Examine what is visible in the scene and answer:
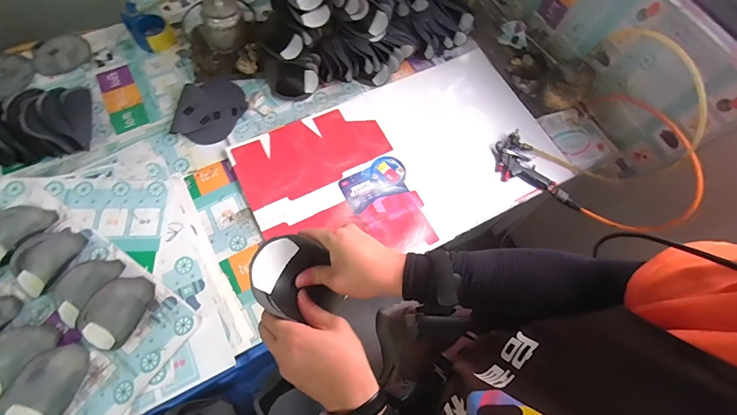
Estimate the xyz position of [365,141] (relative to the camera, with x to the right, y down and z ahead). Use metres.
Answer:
(-0.009, -0.176, 0.962)

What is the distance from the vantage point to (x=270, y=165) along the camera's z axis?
3.015ft

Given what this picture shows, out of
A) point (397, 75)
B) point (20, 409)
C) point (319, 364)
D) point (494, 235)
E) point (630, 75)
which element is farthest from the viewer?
point (494, 235)

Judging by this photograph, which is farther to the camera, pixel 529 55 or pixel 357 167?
pixel 529 55

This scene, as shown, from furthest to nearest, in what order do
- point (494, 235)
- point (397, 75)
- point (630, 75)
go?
point (494, 235) → point (397, 75) → point (630, 75)

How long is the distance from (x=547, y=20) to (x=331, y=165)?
2.654 feet

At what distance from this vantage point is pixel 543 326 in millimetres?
359

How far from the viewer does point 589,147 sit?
3.242ft

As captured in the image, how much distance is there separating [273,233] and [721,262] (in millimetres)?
768

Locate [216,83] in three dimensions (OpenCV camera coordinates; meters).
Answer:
(-0.414, -0.338, 0.974)

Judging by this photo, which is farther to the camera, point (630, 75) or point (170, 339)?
point (630, 75)

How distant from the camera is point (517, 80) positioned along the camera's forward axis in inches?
42.86

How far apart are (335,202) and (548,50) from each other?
856mm

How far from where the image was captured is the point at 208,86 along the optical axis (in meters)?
0.997

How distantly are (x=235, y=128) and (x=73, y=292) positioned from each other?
0.514m

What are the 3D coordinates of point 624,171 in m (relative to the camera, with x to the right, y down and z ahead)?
(0.753, -0.107, 1.052)

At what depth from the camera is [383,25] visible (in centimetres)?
95.1

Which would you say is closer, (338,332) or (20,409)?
(338,332)

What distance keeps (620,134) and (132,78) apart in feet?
4.573

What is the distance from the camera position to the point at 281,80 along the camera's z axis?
97.6 cm

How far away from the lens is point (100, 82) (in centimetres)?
101.6

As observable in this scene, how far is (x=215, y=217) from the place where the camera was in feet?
2.830

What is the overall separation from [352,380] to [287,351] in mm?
73
